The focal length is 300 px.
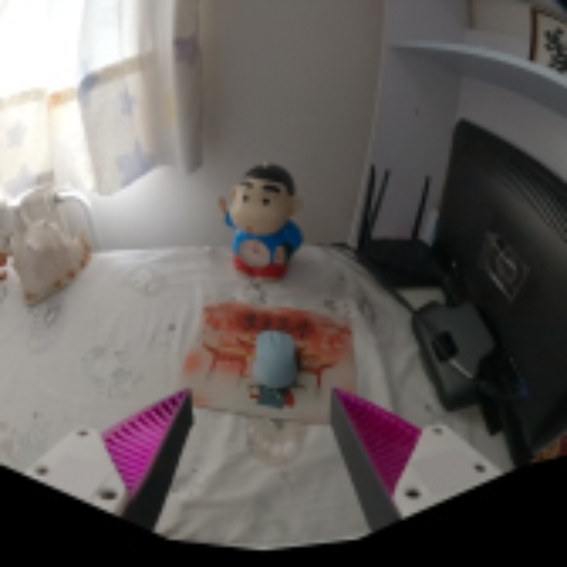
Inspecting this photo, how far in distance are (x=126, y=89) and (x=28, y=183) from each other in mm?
458

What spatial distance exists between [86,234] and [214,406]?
0.73m

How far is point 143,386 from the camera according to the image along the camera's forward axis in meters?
0.39

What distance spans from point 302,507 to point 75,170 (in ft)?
2.87

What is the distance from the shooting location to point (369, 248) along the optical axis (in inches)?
25.75

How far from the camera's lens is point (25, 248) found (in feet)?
1.33

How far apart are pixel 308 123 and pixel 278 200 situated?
0.36 m

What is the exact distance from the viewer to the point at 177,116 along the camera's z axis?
565 mm

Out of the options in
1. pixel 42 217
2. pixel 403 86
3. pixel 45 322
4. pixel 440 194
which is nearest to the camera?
pixel 45 322

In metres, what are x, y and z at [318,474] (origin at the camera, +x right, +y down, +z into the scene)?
(0.050, 0.248, 0.325)

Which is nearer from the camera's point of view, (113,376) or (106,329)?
(113,376)

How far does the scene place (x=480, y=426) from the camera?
0.37 m

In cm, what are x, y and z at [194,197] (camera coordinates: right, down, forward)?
(-25.5, -24.9, 79.8)

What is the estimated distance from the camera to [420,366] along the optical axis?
18.41 inches

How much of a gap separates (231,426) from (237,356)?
121 millimetres

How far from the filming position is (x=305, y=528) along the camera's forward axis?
0.873 feet

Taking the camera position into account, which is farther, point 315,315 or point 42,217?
point 42,217

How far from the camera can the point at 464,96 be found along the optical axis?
58.7 cm

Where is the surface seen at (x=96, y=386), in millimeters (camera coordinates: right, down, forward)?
(-287, 161, 369)

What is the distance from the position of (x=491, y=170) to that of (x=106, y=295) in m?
0.72

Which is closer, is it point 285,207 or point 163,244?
point 285,207

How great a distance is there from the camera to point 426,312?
495 millimetres

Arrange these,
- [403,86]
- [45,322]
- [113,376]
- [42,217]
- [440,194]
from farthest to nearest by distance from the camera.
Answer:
[440,194] → [42,217] → [403,86] → [45,322] → [113,376]
